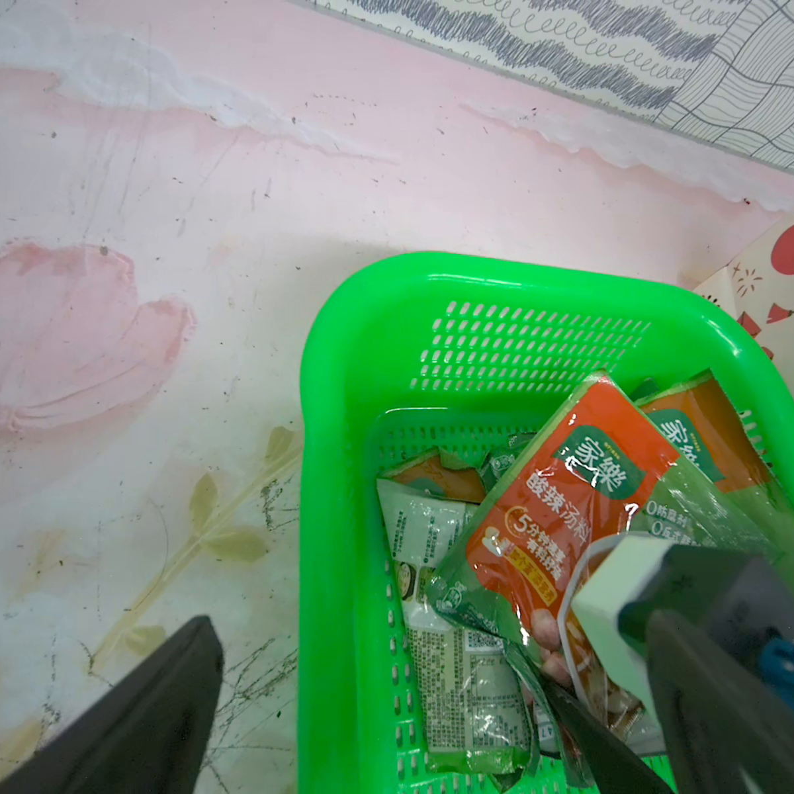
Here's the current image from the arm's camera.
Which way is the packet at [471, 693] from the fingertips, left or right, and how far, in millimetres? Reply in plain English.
Lining my fingers up with the packet at [471, 693] takes a sideways move of 17 millimetres to the right.
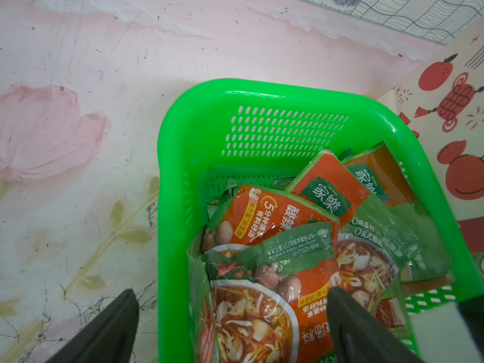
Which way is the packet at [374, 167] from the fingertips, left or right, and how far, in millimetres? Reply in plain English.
Lining my fingers up with the packet at [374, 167] takes a sideways move of 154 millimetres to the right.
